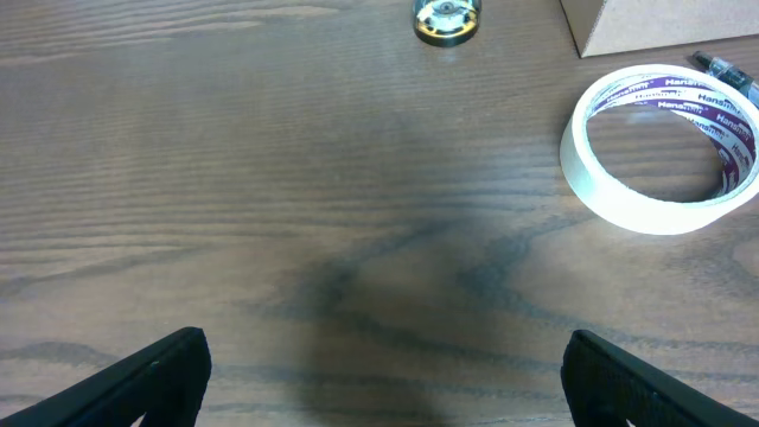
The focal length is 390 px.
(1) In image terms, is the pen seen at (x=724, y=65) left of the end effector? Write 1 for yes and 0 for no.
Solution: 0
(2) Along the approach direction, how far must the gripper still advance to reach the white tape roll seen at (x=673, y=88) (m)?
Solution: 0.147
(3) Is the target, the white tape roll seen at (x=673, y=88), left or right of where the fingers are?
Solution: right
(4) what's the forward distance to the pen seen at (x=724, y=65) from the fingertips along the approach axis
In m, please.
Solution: 0.164
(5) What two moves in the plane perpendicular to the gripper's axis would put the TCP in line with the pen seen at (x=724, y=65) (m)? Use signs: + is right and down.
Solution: [0.196, -0.052]
